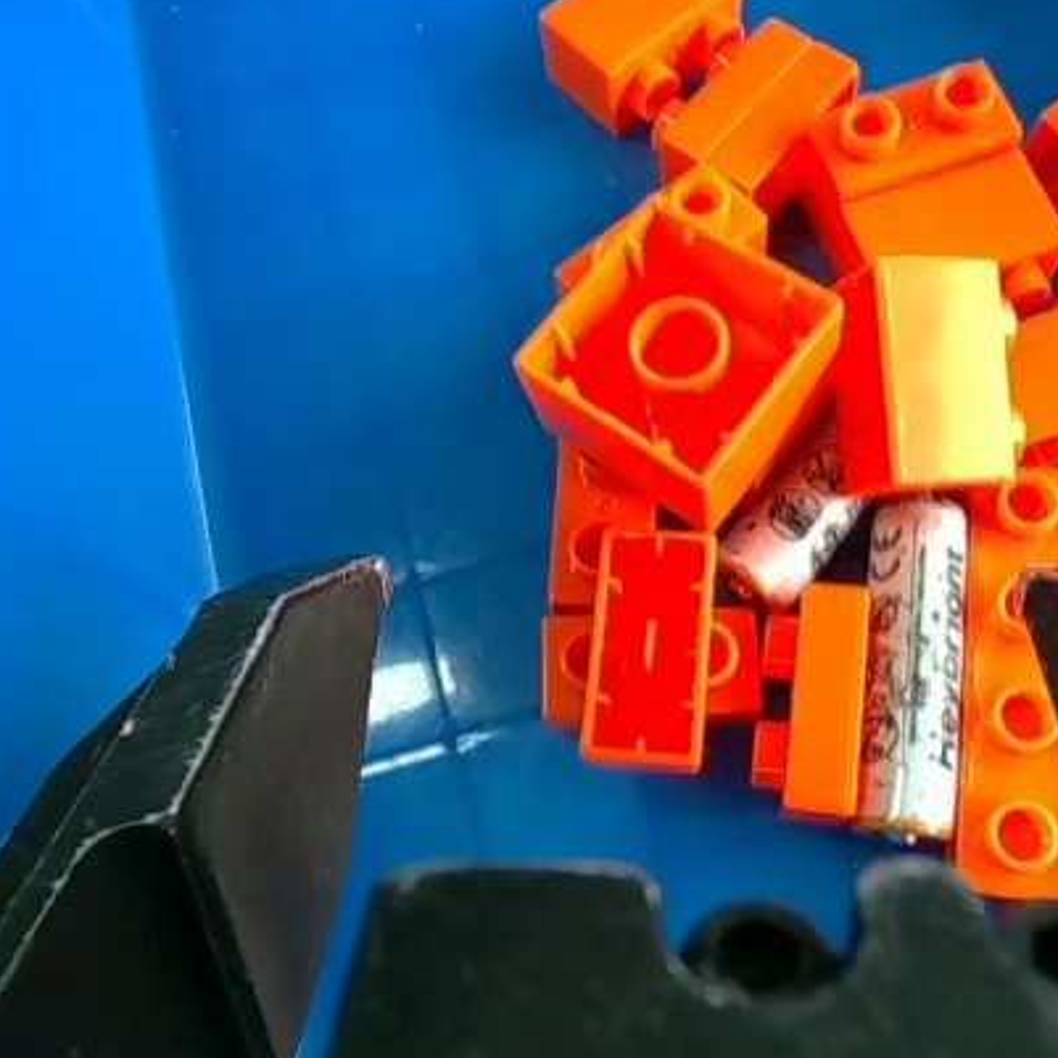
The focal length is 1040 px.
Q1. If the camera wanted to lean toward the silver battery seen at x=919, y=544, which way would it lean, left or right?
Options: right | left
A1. right

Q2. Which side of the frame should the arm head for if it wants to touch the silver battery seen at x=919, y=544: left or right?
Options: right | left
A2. right

